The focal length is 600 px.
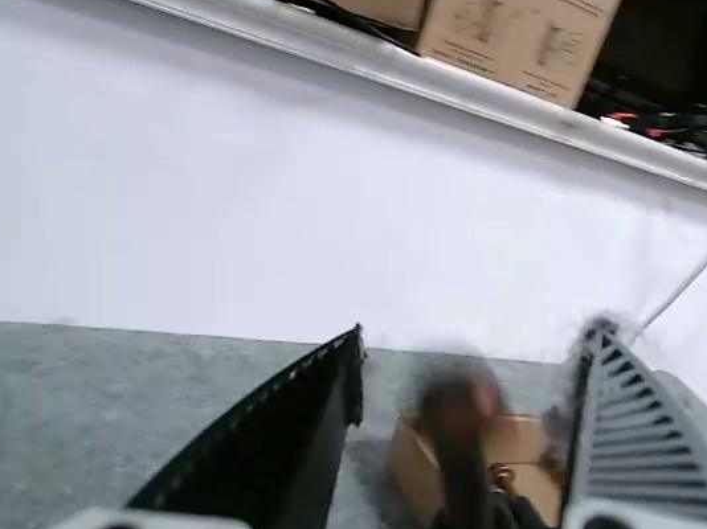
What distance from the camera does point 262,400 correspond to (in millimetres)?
110

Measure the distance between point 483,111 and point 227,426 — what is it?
463 millimetres

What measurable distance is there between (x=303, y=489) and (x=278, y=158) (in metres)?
0.394

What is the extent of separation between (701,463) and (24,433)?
0.341m

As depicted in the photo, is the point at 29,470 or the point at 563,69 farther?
the point at 563,69

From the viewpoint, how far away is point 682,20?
745 millimetres

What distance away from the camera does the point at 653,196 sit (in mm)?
645

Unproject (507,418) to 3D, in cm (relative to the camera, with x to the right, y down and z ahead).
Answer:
(11.1, 11.1, 42.8)

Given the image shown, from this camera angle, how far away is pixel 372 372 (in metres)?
0.511

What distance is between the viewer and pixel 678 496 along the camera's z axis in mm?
73

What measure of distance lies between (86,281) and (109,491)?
0.186 m

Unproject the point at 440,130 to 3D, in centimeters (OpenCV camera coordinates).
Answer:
(7.5, -11.6, 51.5)

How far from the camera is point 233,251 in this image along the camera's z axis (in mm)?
481

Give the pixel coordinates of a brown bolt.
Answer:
(458,435)

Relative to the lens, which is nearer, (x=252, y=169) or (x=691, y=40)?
(x=252, y=169)

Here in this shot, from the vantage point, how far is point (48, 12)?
0.374 m

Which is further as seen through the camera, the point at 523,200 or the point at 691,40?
the point at 691,40

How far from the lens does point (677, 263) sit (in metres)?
0.703
